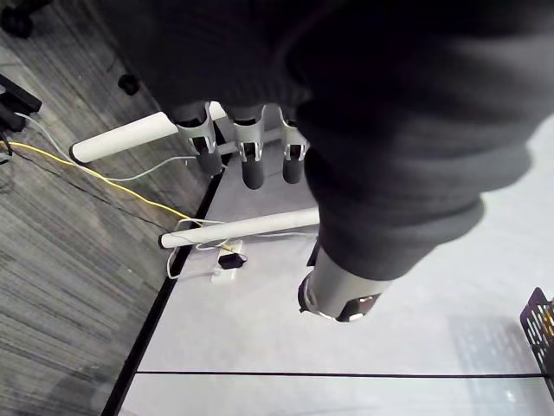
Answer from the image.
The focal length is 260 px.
How far away does the point at 132,237 sit from the point where this was shot? Measure in cm. Roughly is fine. Digits only.

85

How far away does the point at 366,182 sit from the point where this was shot? Measure in cm. Roughly is fine. Digits only.

7

How far away does the point at 311,367 sit from the point where this was shot? Measure in cm. Roughly is fine. Digits only.

58

How far away does the point at 167,230 sit from the point where this was shot? Measure in cm. Roughly is fine. Digits only.

98

How far away does the point at 172,180 sit from the point where this was shot? Measure in cm. Roughly is fine. Digits only.

105

How far away does the point at 196,339 sit from the point where this was shot? Measure in cm. Roughly is fine. Digits only.

74

Please give distance of the point at 196,339 from the point at 311,367. Measure in cm. Roughly is fine. Digits only.

35

